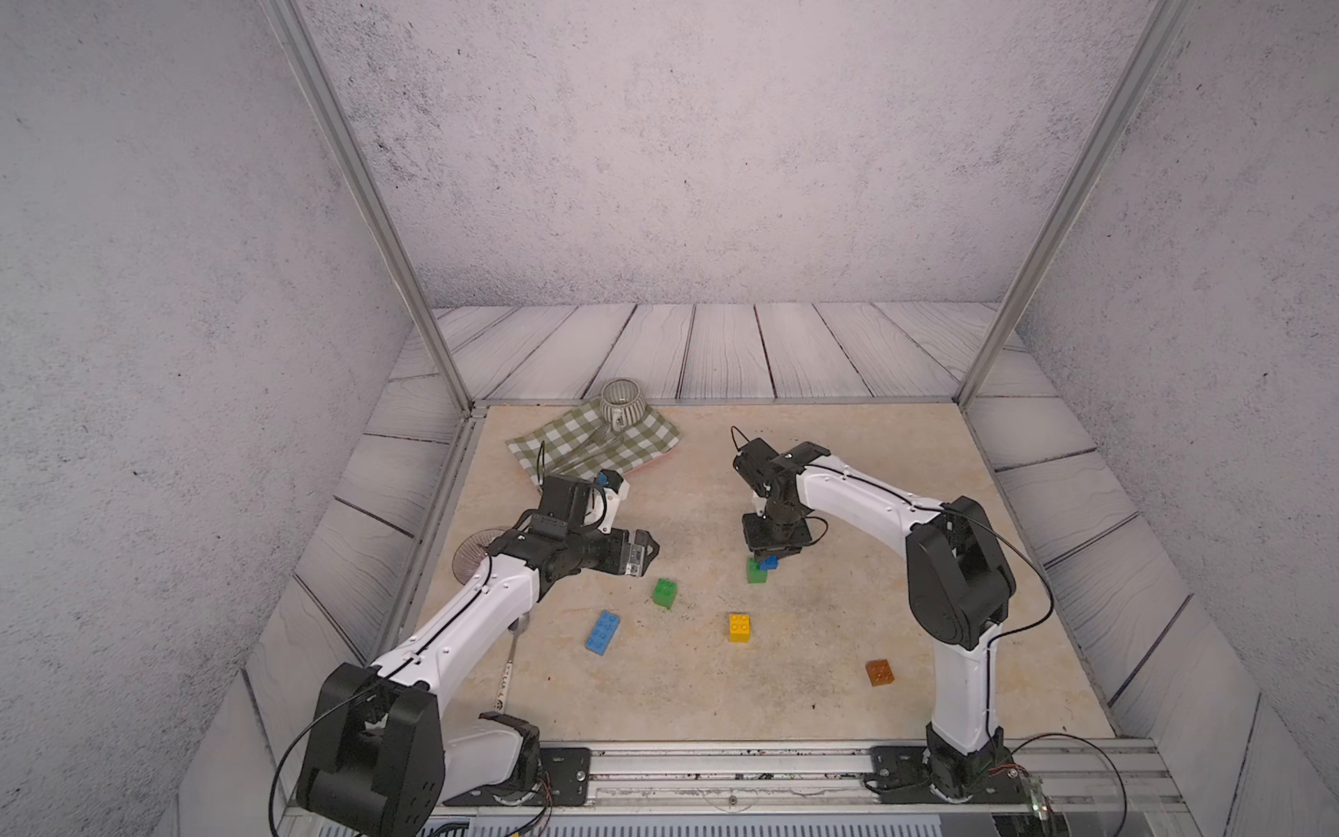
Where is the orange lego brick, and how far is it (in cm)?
(879, 672), 82.7 cm
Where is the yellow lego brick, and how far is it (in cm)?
(739, 625), 85.5 cm
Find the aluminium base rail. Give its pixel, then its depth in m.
(1098, 787), 0.742 m
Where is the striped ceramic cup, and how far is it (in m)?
(623, 405), 1.131 m
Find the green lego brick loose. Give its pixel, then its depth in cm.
(664, 591), 90.0 cm
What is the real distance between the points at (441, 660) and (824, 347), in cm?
96.9
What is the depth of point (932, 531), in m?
0.523
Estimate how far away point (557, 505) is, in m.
0.663
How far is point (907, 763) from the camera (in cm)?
75.2
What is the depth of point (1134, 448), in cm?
80.0
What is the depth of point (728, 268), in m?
1.026
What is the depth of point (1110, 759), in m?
0.755
